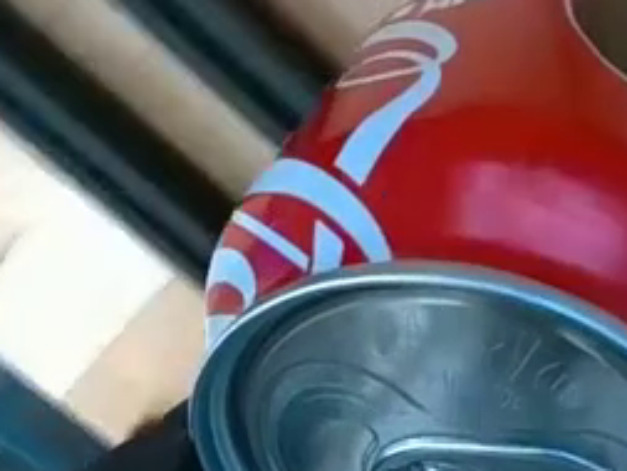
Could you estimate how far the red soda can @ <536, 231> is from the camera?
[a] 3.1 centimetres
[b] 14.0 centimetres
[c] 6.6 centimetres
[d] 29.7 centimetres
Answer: [c]
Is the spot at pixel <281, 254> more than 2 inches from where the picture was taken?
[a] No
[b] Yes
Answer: [b]
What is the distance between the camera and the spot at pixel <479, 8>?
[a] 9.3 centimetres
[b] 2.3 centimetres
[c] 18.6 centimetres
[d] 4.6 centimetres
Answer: [a]
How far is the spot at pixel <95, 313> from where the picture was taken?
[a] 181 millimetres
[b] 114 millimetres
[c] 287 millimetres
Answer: [c]
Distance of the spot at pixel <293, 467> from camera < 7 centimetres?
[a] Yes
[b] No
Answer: [b]
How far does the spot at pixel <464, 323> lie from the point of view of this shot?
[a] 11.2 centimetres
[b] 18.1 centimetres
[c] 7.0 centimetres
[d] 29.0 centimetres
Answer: [c]
